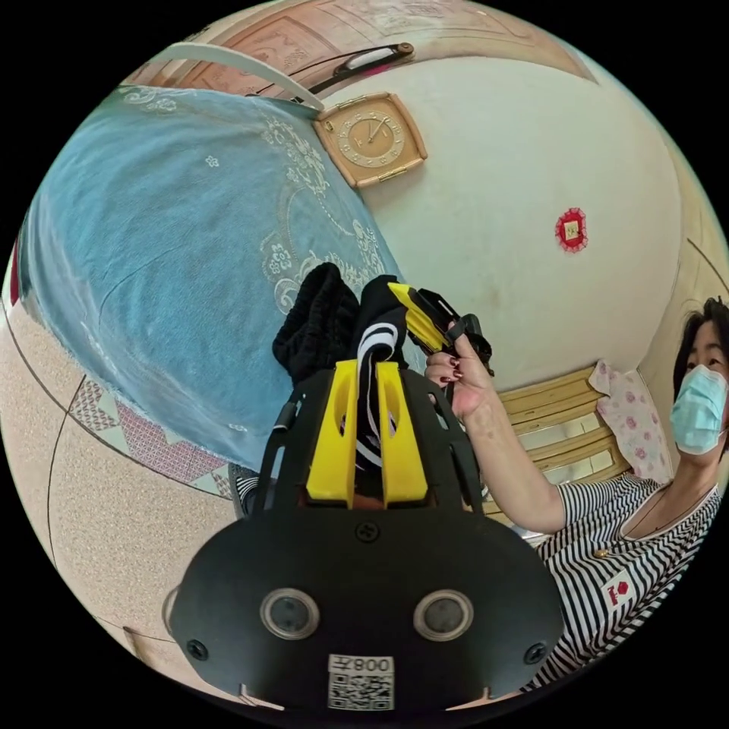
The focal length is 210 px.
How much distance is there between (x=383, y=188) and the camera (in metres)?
0.655

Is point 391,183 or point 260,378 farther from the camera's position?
point 391,183

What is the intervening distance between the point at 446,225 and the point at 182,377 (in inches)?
39.63

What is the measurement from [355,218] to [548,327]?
135.1 centimetres

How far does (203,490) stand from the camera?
0.423 meters

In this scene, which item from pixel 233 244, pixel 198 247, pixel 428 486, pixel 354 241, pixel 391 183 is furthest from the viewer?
pixel 391 183

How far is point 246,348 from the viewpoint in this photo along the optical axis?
0.164 m

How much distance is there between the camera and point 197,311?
12.5cm

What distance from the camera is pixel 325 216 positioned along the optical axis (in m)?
0.370

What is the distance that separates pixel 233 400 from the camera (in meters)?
0.155

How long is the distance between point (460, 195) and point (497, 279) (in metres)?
0.468

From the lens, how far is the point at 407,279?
987mm

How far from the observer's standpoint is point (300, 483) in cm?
6.3

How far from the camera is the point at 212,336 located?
0.136 metres

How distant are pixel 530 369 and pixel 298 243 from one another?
71.47 inches

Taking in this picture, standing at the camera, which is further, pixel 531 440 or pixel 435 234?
pixel 531 440

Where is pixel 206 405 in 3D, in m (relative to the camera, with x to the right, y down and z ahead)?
(-0.135, 0.028, 0.147)

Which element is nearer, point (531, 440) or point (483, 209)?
point (483, 209)

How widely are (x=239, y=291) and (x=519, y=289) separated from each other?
126.8cm

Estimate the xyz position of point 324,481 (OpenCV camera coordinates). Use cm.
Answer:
(-1.4, 3.6, 6.4)

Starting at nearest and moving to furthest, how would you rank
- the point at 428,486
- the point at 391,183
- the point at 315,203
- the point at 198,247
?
the point at 428,486, the point at 198,247, the point at 315,203, the point at 391,183

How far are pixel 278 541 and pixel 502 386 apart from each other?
197.9cm

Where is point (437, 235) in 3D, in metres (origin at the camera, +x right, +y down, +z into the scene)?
(0.300, -0.594, 0.796)
